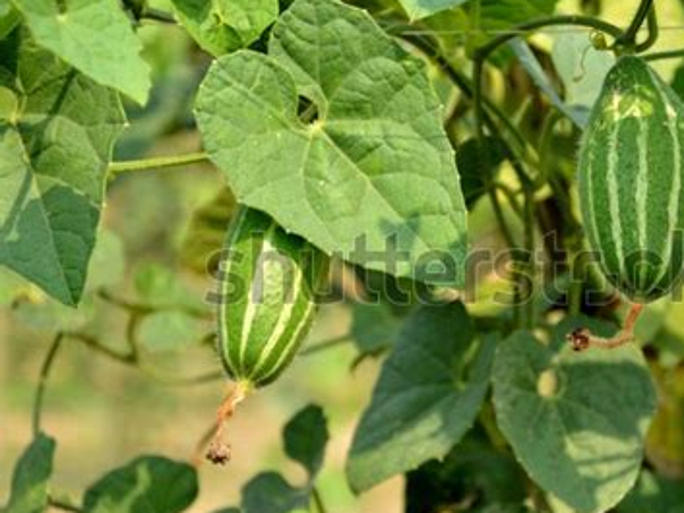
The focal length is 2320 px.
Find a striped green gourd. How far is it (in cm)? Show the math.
Position in the image: (640, 181)
Endpoints: (634, 57), (646, 302)
Size in pixels = √((646 − 634)² + (302 − 57)²) = 245 px
Actual size ≈ 8.3 cm
Depth = focal length × actual size / size in pixels = 2320 × 8.3 / 245 = 78.6 cm
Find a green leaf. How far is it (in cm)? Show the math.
Position in the image: (347, 142)
Endpoints: (254, 53), (464, 273)
Size in pixels = √((464 − 254)² + (273 − 53)²) = 304 px
Actual size ≈ 10.4 cm
Depth = focal length × actual size / size in pixels = 2320 × 10.4 / 304 = 79.4 cm
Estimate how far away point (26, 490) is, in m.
0.969
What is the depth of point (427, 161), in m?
0.788
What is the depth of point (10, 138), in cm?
81.5
